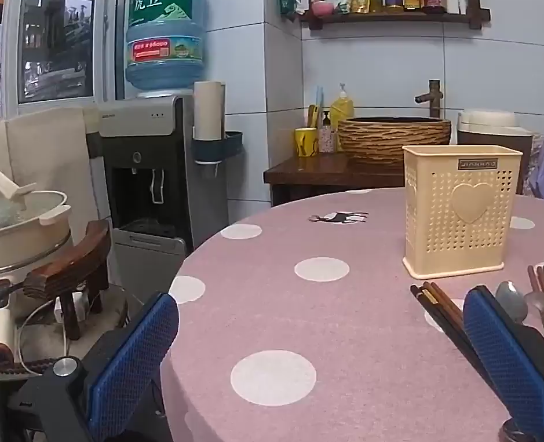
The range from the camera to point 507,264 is 40.0 cm.
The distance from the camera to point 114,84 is 111.2 cm.
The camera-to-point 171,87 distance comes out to 101.0 cm.
